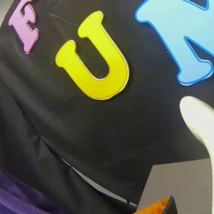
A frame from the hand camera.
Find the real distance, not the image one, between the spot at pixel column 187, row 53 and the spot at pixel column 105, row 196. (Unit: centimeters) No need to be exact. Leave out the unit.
78
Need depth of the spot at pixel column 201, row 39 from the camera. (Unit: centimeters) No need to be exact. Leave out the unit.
38
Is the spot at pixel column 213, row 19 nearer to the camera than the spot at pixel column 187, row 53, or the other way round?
spot at pixel column 213, row 19
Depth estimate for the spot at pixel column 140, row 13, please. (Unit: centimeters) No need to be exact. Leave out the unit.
45
